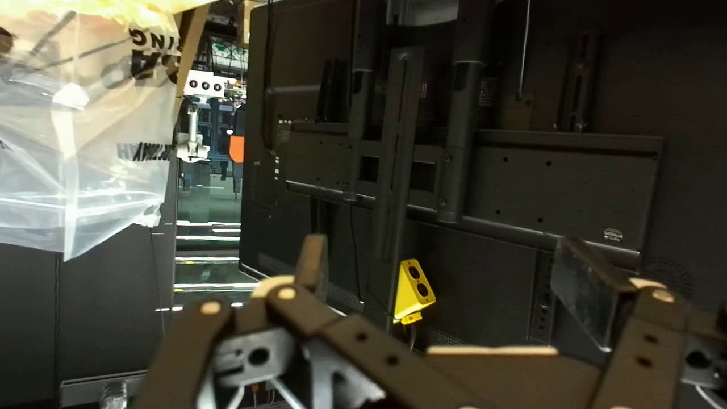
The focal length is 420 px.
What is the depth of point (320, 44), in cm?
106.9
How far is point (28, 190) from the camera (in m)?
0.449
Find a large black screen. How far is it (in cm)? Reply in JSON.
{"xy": [511, 272], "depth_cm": 71.5}
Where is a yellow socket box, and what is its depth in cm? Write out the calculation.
Location: (414, 290)
Edges: (412, 324), (420, 265)
Size in pixels = √((420 − 412)² + (324 − 265)²) = 60 px
Actual size ≈ 11.6 cm
Distance = focal length × actual size / size in pixels = 420 × 11.6 / 60 = 81.2 cm
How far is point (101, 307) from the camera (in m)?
4.865
